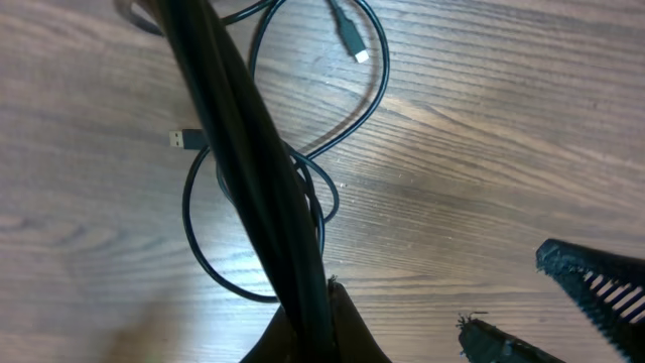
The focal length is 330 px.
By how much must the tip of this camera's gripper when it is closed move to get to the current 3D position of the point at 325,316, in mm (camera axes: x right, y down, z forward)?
(1, -6, -27)

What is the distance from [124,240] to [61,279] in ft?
0.225

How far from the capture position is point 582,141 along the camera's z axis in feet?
1.017

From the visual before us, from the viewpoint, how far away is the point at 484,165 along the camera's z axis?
0.303m

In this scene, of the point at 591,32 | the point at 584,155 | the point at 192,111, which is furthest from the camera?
the point at 584,155

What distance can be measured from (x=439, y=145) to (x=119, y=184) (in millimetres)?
270

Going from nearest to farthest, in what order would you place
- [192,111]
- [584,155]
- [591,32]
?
1. [192,111]
2. [591,32]
3. [584,155]

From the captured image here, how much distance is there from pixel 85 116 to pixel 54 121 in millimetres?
21

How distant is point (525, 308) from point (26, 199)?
0.507m

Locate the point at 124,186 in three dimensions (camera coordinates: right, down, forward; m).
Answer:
(-0.160, 0.003, 0.262)

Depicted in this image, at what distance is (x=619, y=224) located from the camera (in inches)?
14.02

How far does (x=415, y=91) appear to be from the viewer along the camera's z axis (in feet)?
0.879

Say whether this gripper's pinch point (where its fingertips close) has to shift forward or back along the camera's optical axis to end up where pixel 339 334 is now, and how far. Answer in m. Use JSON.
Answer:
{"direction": "back", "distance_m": 0.032}

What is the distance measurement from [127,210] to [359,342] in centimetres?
26.9

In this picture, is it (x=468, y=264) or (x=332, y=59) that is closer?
(x=332, y=59)

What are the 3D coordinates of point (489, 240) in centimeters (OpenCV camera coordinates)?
(17.1, 6.0, 33.7)

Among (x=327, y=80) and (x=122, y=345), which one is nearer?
(x=327, y=80)

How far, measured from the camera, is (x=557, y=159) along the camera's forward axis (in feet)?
1.028

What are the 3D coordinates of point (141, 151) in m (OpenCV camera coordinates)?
(-0.142, -0.024, 0.253)

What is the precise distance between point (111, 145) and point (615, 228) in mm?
503

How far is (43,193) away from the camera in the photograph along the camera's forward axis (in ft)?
0.835

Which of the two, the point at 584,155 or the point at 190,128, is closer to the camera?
the point at 190,128

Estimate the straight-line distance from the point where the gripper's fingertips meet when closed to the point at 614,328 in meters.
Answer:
0.186

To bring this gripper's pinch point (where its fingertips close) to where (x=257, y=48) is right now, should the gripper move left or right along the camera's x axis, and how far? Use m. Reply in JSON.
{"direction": "left", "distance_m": 0.047}

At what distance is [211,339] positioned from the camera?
332mm

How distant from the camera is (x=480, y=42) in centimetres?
26.1

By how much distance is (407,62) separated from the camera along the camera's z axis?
0.848 feet
